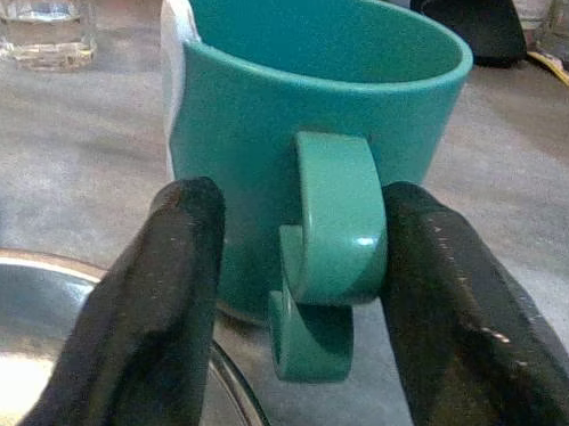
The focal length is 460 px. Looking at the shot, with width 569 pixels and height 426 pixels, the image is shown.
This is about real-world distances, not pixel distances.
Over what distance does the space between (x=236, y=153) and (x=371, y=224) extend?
0.04 metres

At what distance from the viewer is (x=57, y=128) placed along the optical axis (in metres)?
0.24

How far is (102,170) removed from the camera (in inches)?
8.32

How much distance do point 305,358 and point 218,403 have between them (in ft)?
0.07

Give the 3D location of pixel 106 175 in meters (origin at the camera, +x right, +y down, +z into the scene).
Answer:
(-0.081, -0.017, 0.208)

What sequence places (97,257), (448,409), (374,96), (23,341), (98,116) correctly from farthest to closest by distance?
(98,116) → (97,257) → (23,341) → (374,96) → (448,409)

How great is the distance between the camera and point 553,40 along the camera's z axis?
444 mm

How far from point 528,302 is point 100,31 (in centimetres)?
37.2

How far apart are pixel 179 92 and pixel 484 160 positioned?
21.3cm

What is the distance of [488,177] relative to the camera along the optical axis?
0.841 ft

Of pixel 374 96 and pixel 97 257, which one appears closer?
pixel 374 96

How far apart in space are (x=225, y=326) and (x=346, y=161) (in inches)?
3.30

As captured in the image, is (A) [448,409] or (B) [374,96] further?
(B) [374,96]

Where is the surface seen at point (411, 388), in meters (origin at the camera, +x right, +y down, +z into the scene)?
(0.021, 0.029, 0.078)

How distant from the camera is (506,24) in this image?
1.299 ft

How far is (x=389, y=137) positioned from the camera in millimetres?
102

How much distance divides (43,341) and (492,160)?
9.73 inches

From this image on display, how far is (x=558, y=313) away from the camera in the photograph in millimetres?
181

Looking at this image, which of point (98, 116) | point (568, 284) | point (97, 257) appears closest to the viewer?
point (97, 257)

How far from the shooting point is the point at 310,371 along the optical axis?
0.10 meters

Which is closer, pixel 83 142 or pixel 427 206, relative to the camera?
pixel 427 206

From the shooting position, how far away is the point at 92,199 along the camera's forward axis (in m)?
0.19

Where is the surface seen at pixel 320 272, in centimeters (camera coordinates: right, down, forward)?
(0.6, 1.0, 7.9)
